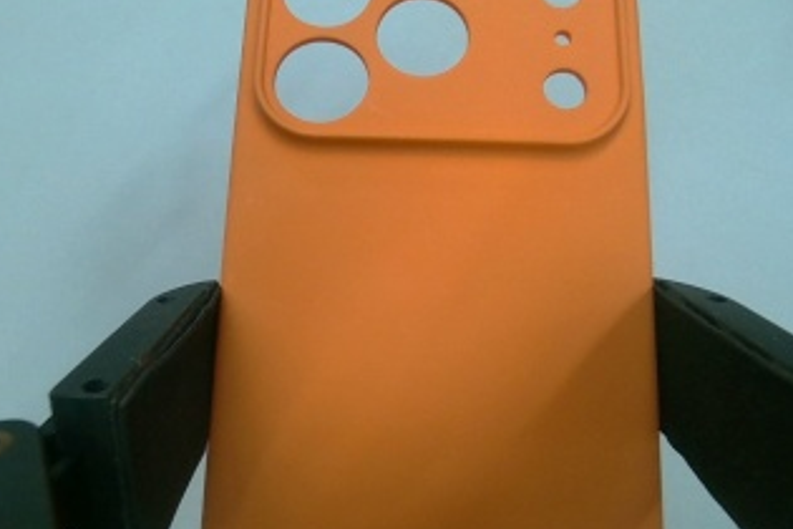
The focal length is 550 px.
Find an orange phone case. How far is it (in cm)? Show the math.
Location: (434, 444)
Opposite edges: (222, 279), (650, 279)
Size in the image = 650 - 222 = 428 px
Actual size ≈ 6.7 cm
Distance = focal length × actual size / size in the image = 550 × 6.7 / 428 = 8.6 cm
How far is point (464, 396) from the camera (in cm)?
8.2
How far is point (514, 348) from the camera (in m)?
0.083
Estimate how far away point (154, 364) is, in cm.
6.9
